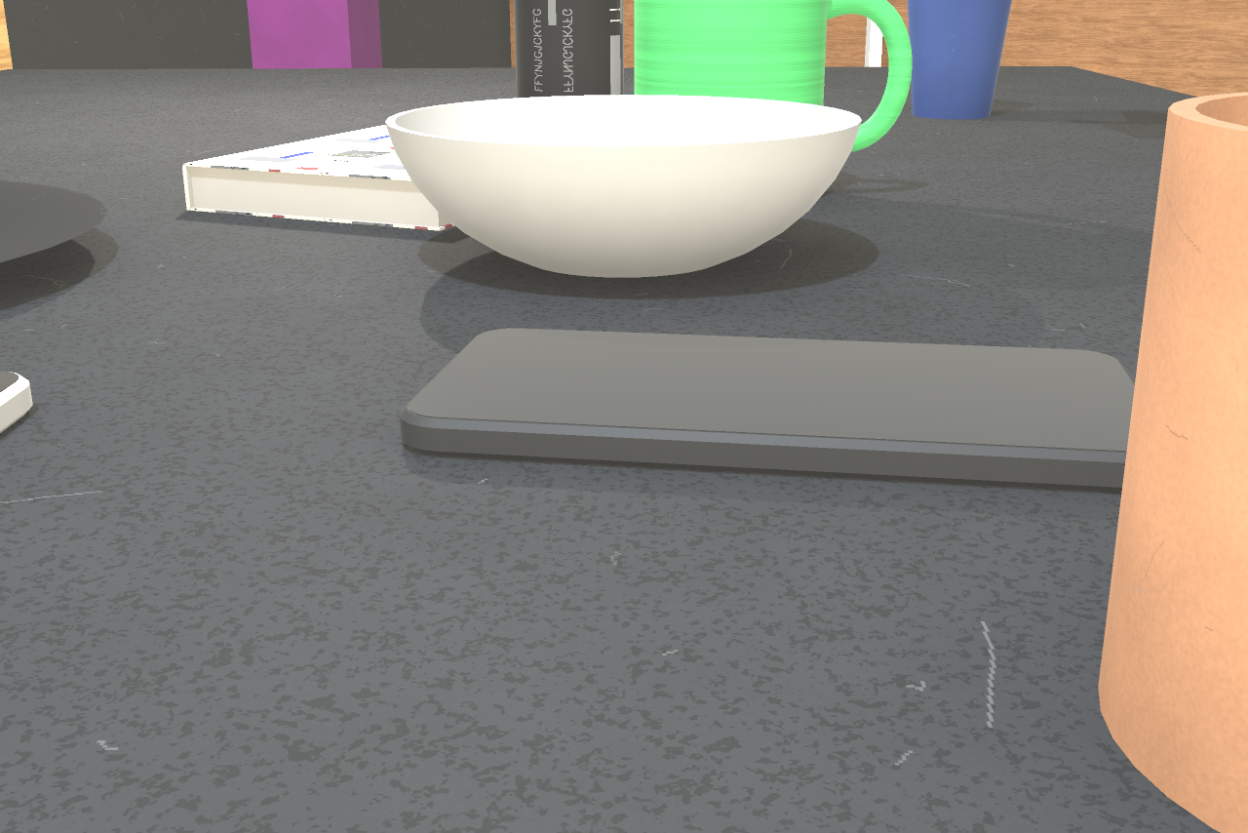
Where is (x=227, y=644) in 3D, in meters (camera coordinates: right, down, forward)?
(-0.059, 0.034, 0.202)

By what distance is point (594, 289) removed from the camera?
0.422 meters

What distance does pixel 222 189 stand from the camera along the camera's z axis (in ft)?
1.812

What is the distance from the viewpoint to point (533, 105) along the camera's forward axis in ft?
1.702

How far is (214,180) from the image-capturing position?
0.553 meters

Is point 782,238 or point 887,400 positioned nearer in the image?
point 887,400

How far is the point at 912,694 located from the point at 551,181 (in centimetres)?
23.6

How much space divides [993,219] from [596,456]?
0.312m

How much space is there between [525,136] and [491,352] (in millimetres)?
214

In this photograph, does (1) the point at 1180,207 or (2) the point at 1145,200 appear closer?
(1) the point at 1180,207

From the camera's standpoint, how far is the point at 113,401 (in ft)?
1.034

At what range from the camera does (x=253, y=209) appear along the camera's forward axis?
549mm

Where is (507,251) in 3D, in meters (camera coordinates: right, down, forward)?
(-0.037, -0.053, 0.432)

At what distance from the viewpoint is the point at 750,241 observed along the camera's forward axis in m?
0.427

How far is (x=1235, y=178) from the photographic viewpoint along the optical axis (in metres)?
0.144

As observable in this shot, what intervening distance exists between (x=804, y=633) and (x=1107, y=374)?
0.444ft

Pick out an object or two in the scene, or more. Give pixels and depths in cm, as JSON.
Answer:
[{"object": "bowl", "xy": [623, 185], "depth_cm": 38.7}]

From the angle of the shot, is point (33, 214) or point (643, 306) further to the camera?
point (33, 214)
